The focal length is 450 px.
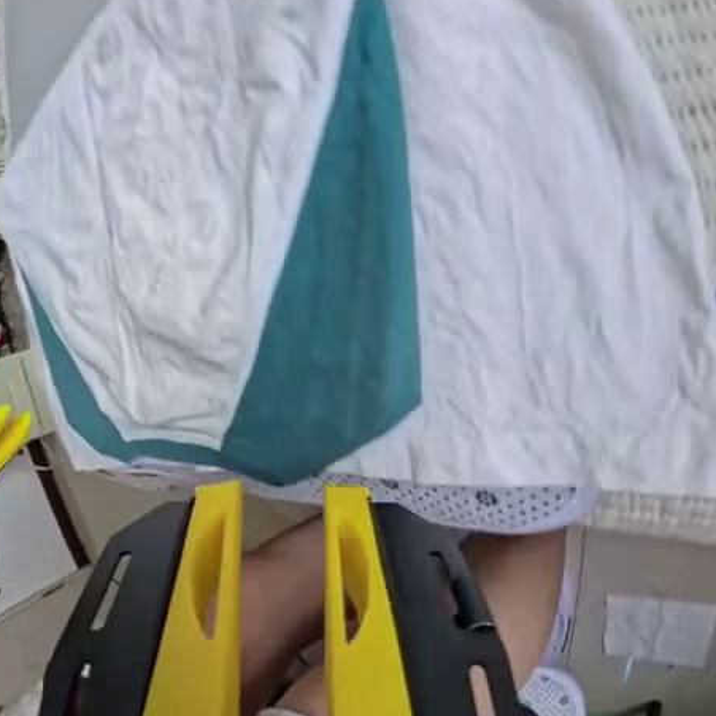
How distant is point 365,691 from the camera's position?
0.057 meters

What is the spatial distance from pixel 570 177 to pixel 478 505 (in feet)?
0.628

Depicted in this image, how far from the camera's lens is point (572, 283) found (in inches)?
8.66

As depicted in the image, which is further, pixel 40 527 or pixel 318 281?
pixel 40 527

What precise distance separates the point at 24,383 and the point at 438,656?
282.1cm

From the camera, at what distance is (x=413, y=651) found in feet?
0.215

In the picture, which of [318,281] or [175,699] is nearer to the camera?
[175,699]

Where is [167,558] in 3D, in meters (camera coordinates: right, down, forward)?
(-0.040, 0.040, 0.080)

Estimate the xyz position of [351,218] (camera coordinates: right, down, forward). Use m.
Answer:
(-0.002, -0.084, 0.271)

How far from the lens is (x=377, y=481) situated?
0.295 m

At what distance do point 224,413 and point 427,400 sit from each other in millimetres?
181

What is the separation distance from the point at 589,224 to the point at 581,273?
0.081 ft

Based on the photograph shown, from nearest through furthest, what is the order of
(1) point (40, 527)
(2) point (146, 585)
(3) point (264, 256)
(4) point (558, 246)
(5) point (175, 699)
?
(5) point (175, 699)
(2) point (146, 585)
(4) point (558, 246)
(3) point (264, 256)
(1) point (40, 527)

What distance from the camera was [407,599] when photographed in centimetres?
7.7

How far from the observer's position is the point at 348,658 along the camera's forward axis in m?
0.063

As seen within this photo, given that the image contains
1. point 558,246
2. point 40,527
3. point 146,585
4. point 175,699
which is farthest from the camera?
point 40,527

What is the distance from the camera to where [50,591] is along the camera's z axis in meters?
2.645

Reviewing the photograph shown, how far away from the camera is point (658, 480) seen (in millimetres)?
207

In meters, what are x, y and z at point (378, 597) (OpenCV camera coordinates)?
(0.005, 0.044, 0.076)

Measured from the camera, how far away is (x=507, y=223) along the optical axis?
232mm

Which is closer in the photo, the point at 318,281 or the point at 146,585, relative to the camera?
the point at 146,585

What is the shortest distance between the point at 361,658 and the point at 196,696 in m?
0.029

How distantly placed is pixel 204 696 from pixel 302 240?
27.3 centimetres
